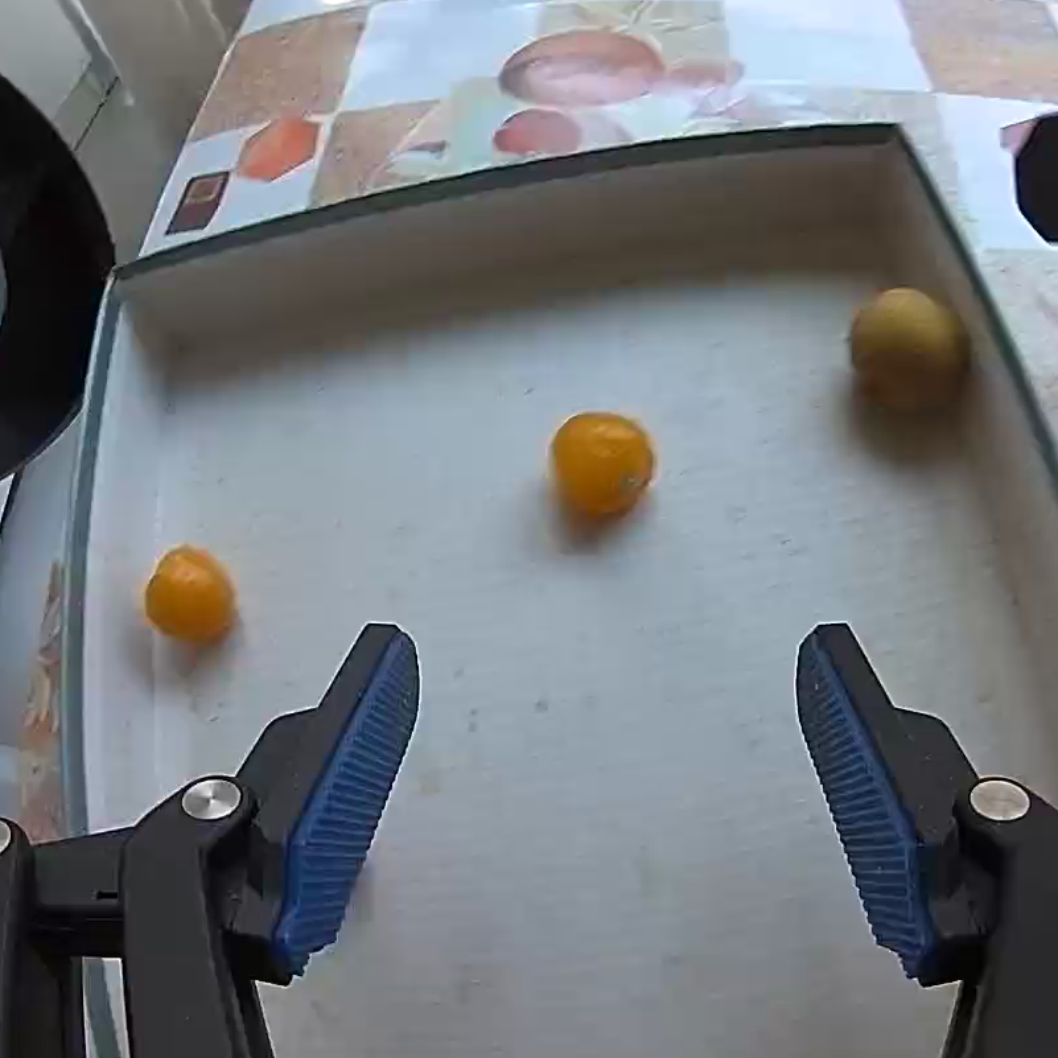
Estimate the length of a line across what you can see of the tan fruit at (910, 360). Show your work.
True size ≈ 2.8 cm
Edge pixels: (906, 288), (914, 415)
Size in the image = √((914 − 906)² + (415 − 288)²) = 127 px
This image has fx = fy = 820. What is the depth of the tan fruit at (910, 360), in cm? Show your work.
Distance from the camera = focal length × true size ÷ size in the image = 820 × 2.8 ÷ 127 = 18.1 cm
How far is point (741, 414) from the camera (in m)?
0.188
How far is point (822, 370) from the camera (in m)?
0.192
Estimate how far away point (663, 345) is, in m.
0.197
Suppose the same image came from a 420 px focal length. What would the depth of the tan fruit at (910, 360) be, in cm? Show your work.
Distance from the camera = focal length × true size ÷ size in the image = 420 × 2.8 ÷ 127 = 9.3 cm
